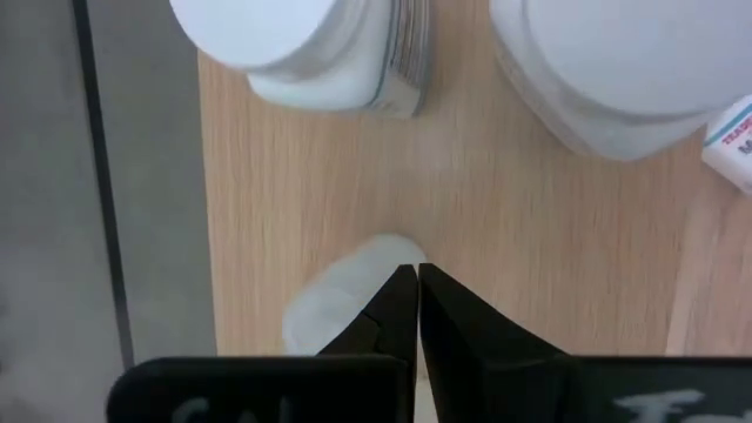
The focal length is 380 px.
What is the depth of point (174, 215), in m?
1.38
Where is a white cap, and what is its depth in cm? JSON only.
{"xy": [264, 35], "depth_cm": 6.8}
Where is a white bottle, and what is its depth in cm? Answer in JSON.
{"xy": [330, 54], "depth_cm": 7.6}
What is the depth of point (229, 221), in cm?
17.5
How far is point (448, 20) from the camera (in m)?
0.13
